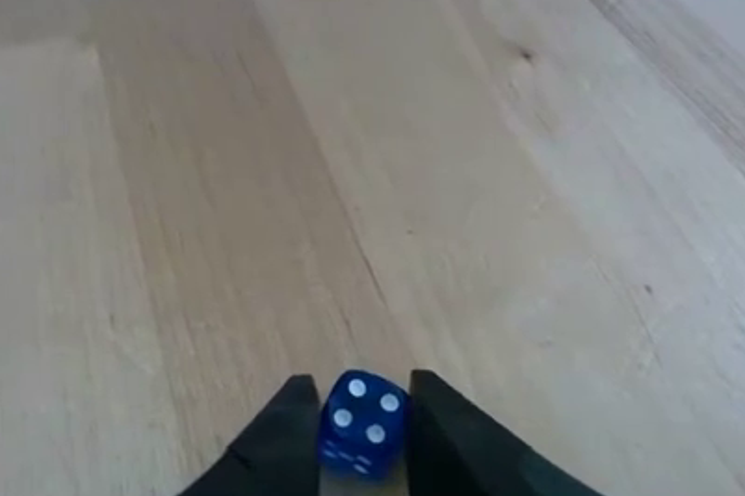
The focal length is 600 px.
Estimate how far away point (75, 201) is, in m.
0.140
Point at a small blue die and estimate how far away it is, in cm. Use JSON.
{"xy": [361, 424], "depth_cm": 10.2}
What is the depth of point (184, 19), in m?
0.172
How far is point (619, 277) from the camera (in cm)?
13.5
